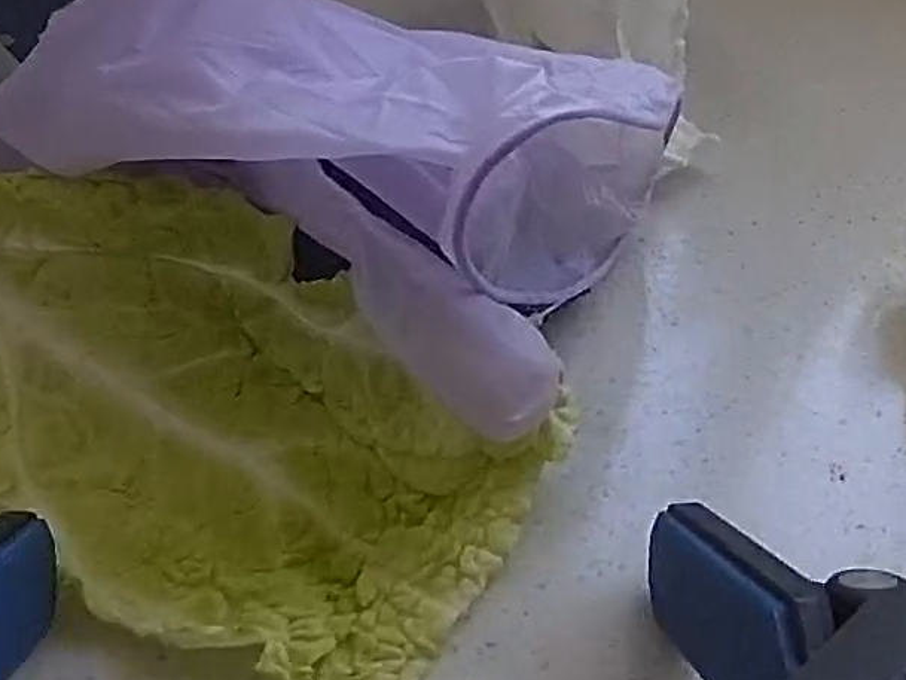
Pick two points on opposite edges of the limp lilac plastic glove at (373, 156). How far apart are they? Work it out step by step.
True span ≈ 10.5 cm
Edge pixels: (65, 7), (609, 270)
Span in the image = sqrt((609 - 65)^2 + (270 - 7)^2) = 604 px
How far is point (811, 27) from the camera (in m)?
0.292
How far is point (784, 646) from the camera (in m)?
0.097
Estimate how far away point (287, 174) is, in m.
0.158
